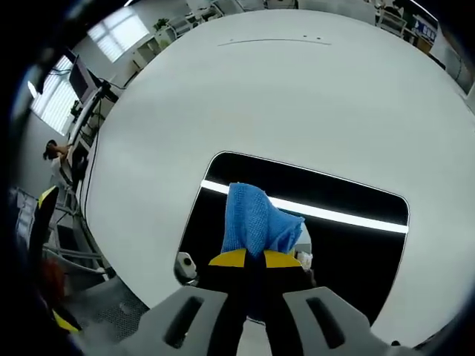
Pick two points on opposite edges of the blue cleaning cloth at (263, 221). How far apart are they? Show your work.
Real span ≈ 5.9 cm
Edge pixels: (225, 217), (300, 226)
Span in pixels = √((300 − 225)² + (226 − 217)²) = 76 px
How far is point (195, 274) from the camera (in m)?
0.134
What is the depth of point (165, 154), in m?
0.203
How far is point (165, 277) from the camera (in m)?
0.144
